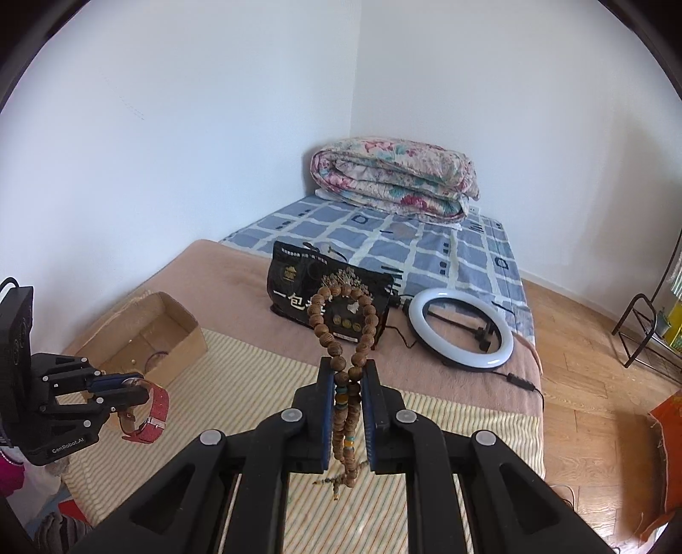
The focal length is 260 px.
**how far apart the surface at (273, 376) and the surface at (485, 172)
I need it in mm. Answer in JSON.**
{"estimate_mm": 1471}

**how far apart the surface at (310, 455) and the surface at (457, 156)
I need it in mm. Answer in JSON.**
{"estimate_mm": 1144}

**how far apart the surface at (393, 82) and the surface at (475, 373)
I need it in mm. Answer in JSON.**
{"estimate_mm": 1519}

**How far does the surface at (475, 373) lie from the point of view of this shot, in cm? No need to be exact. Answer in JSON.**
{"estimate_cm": 44}

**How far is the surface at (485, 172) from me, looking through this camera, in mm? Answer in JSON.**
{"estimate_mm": 1203}

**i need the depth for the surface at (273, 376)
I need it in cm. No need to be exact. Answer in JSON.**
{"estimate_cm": 41}

